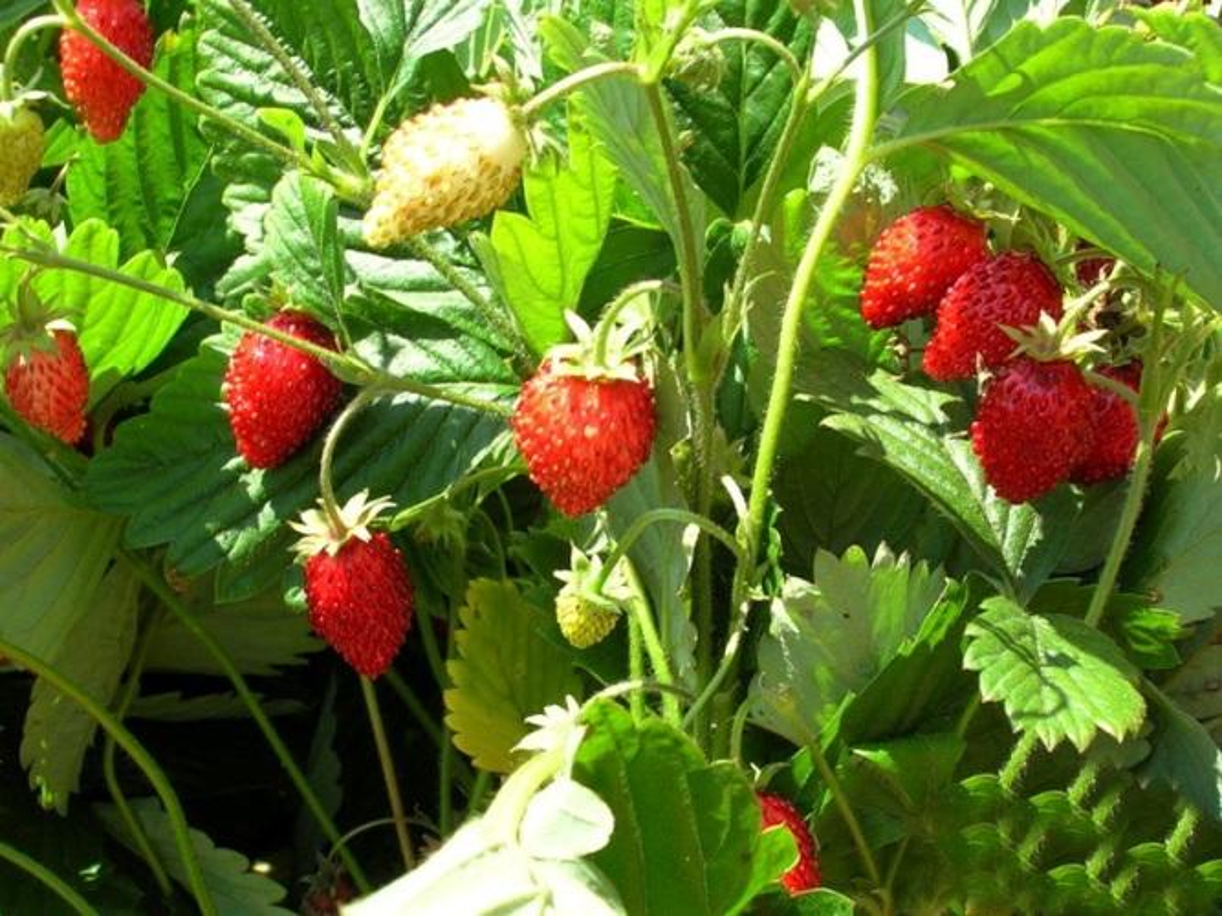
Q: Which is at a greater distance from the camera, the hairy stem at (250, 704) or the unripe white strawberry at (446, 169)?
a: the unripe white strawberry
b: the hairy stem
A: b
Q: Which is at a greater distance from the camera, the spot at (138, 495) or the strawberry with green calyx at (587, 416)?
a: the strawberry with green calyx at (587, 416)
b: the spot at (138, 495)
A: b
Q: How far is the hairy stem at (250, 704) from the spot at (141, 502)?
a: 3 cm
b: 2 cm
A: a
